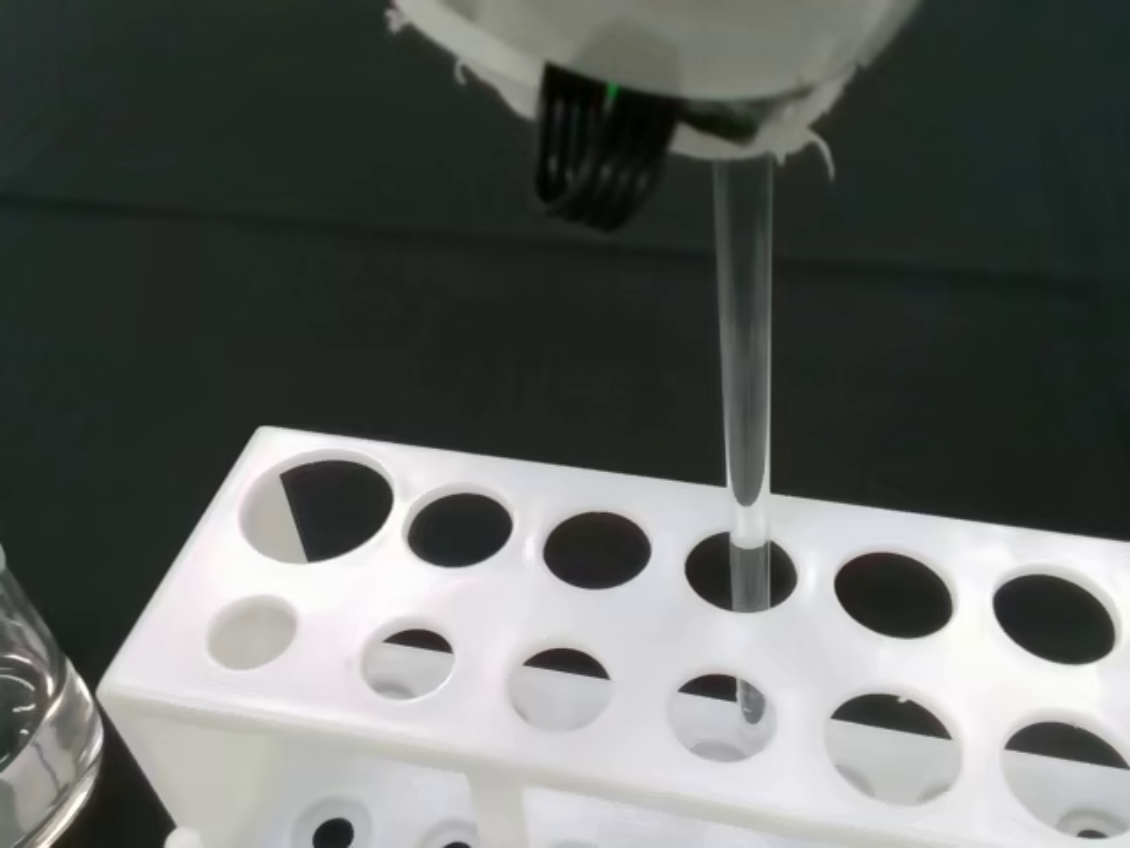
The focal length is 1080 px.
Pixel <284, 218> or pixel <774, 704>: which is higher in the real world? pixel <774, 704>
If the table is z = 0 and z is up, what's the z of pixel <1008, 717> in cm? roughly 9.0 centimeters
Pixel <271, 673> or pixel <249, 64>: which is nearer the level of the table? pixel <249, 64>
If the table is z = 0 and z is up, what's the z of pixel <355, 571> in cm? roughly 8.9 centimeters
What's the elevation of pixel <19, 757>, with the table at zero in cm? roughly 3.3 centimeters
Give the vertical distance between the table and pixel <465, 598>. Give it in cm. roughly 8.9 centimeters
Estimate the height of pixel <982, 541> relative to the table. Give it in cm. roughly 8.9 centimeters
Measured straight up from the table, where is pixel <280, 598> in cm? roughly 8.9 centimeters
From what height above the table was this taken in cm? roughly 25.8 centimeters
